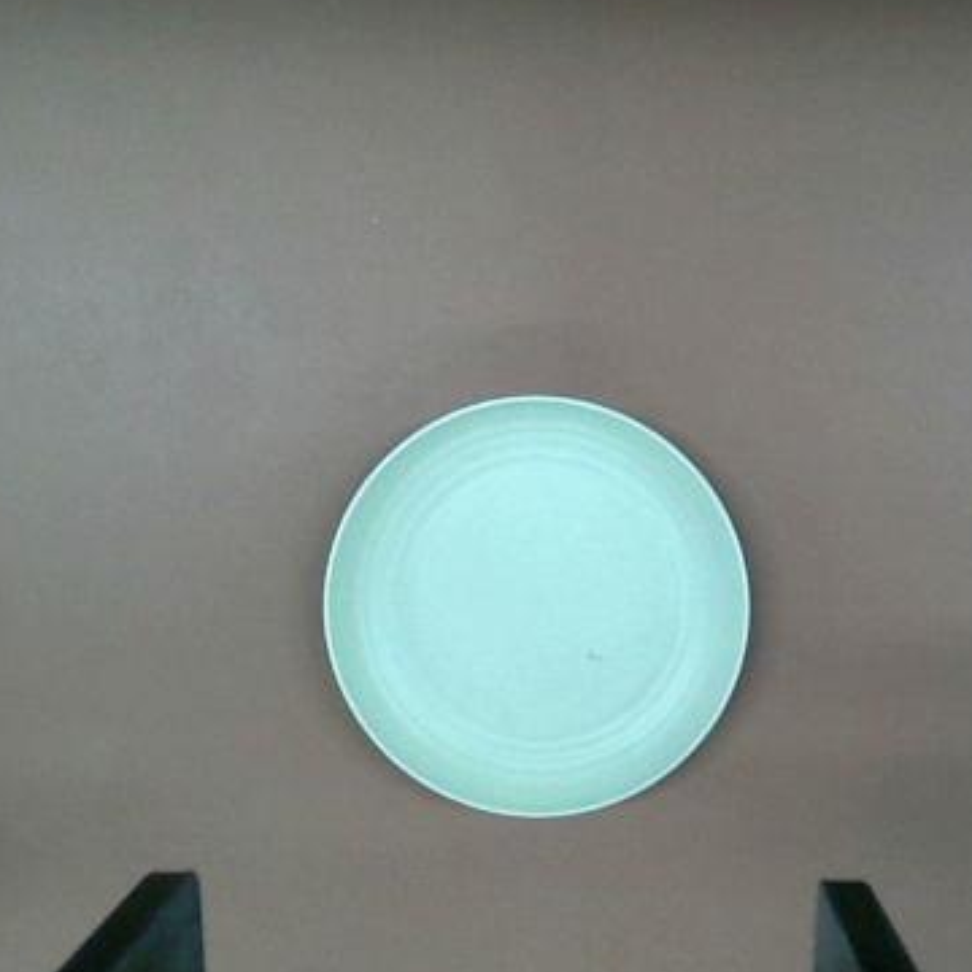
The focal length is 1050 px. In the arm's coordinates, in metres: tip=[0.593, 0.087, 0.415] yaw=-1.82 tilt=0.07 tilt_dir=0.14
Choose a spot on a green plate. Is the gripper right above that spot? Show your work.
Green plate: pixel (535, 598)
Going straight down, the gripper lands at: (581, 593)
Error right in the image ~ -0.025 m
Error up in the image ~ -0.002 m
Image right, in the arm's axes = (cos(yaw), sin(yaw)) = (cos(-1.82), sin(-1.82)) = (-0.247, -0.969)
Image up, in the arm's axes = (-sin(yaw), cos(yaw)) = (0.969, -0.247)
Move = error right * image right + error up * image up = -0.025 * (-0.247, -0.969) + (-0.002) * (0.969, -0.247) = (0.004, 0.025) m
New position = tip + move = (0.593, 0.087) + (0.004, 0.025) = (0.597, 0.112) m
Length of the move = sqrt(0.004**2 + 0.025**2) = 0.025 m
Lined up (within 0.02 m)? 0.025 >= 0.02, so no
